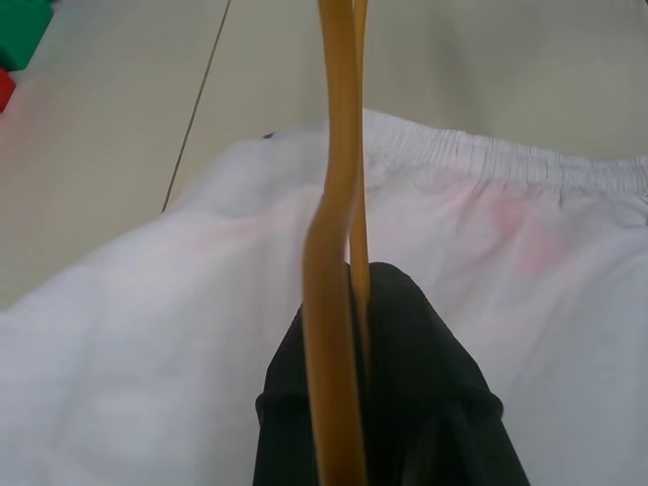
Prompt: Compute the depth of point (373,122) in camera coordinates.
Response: Approximately 0.273 m.

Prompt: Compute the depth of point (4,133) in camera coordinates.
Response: Approximately 0.355 m.

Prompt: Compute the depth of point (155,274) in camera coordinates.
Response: Approximately 0.248 m.

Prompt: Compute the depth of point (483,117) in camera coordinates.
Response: Approximately 0.301 m.

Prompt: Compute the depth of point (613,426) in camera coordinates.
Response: Approximately 0.190 m.

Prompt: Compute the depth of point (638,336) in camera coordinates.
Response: Approximately 0.207 m.

